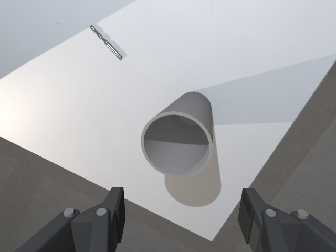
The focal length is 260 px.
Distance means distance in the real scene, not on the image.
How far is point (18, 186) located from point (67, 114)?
132.7 centimetres

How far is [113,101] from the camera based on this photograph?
366 mm

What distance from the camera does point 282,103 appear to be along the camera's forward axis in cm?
31.3

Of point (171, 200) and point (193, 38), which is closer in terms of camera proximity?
point (193, 38)

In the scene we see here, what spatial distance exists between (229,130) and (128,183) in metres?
0.184

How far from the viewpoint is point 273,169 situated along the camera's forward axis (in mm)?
1060

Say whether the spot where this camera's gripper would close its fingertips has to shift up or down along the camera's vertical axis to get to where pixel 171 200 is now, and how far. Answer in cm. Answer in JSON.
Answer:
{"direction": "down", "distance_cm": 7.4}

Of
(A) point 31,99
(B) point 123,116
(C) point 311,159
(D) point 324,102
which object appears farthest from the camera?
(C) point 311,159

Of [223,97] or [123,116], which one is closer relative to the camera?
[223,97]

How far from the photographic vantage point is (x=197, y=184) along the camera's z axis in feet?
1.261

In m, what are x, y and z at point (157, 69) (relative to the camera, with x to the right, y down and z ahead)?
(-0.013, -0.073, 0.334)

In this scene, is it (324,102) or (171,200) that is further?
(324,102)

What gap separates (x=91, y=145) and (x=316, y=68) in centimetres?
32.2

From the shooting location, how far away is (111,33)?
1.086 feet

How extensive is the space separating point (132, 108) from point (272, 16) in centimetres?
20.6

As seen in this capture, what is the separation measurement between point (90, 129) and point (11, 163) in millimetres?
1275

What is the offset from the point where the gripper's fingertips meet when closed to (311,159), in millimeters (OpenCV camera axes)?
(555, 86, 861)

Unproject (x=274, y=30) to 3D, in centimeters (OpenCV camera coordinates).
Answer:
(11.8, -10.6, 28.6)

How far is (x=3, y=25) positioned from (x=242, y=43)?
1.081 ft

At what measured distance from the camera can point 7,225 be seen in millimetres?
1625

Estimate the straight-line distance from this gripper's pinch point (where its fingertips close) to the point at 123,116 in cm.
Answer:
24.4

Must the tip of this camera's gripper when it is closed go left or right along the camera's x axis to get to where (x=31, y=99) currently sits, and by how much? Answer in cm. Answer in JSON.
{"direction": "left", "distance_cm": 22.0}

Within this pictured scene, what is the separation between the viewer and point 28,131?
0.424 meters

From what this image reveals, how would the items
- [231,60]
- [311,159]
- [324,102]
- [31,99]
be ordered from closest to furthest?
[231,60]
[31,99]
[324,102]
[311,159]

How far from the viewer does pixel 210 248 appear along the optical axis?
4.260ft

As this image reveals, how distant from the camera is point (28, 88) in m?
0.392

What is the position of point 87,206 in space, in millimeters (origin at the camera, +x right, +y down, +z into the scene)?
(-436, 436, 1395)
